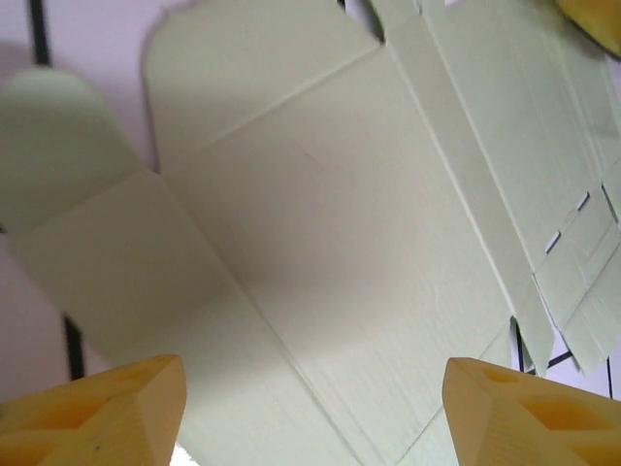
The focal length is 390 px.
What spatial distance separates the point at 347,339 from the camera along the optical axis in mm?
146

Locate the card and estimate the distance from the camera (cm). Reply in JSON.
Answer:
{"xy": [330, 244], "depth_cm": 14.4}

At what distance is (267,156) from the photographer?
5.18 inches

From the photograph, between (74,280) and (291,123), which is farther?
(291,123)

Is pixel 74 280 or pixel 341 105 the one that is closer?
pixel 74 280

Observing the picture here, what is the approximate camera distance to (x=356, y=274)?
0.149 meters

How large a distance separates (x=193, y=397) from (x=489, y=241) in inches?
6.09

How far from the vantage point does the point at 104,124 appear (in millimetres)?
106

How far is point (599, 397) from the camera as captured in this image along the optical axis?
71 mm

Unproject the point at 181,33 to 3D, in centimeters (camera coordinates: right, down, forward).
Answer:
(-3.9, -6.2, 11.8)

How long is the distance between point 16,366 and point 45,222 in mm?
36

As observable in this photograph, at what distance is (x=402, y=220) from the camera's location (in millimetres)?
163

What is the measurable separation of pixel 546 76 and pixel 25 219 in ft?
0.870

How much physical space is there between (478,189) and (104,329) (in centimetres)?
17.1

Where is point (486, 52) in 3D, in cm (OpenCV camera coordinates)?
(9.2, -9.4, 19.6)

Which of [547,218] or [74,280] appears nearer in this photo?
[74,280]

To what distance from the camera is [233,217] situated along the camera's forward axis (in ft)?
0.409

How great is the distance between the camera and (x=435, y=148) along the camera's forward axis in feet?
0.572
